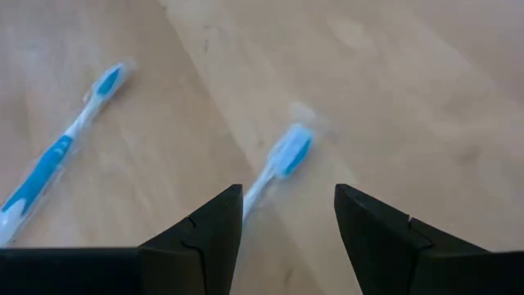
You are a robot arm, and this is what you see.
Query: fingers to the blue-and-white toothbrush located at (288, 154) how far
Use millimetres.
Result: 39 mm
